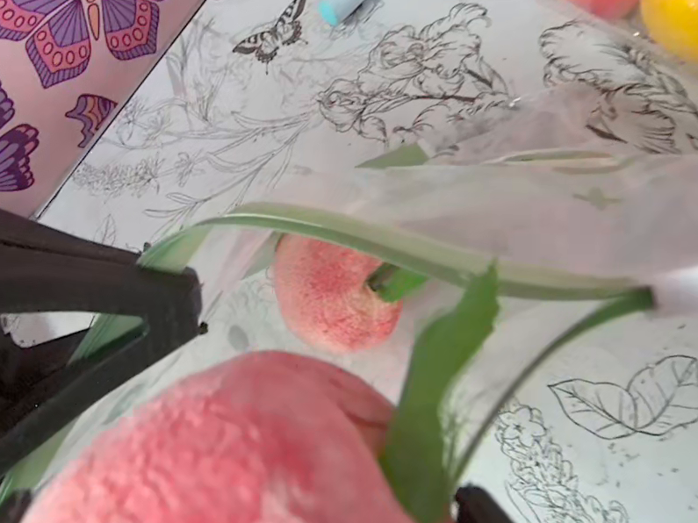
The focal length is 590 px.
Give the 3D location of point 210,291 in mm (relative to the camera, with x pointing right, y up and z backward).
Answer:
(-39, -7, -160)

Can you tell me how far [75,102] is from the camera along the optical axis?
2.198 feet

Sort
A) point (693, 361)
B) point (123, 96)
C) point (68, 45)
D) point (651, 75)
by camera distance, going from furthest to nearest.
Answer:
1. point (123, 96)
2. point (68, 45)
3. point (651, 75)
4. point (693, 361)

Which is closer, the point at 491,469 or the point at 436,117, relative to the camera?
the point at 491,469

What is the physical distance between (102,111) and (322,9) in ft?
1.173

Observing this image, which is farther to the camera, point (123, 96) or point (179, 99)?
point (123, 96)

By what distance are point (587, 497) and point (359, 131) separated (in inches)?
10.43

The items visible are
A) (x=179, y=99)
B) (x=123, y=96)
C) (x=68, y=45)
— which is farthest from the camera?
(x=123, y=96)

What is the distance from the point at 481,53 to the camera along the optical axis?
1.444ft

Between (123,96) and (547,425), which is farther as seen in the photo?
(123,96)

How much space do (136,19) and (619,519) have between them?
65.2 centimetres

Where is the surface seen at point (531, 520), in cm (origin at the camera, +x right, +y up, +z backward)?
(8.5, -11.7, -32.9)

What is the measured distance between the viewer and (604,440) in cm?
32.8

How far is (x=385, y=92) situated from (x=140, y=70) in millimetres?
396

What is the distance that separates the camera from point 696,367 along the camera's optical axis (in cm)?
32.5

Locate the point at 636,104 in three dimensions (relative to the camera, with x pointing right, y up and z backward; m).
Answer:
(0.166, 0.089, -0.380)

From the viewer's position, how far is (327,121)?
0.482 metres

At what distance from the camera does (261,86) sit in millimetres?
537

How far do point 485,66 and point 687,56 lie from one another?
0.412 feet

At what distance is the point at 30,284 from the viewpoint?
0.421 feet

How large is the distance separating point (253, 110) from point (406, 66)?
14.7 centimetres

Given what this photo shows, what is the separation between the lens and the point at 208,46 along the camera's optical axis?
0.600 metres

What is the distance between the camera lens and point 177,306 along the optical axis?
15.0 cm
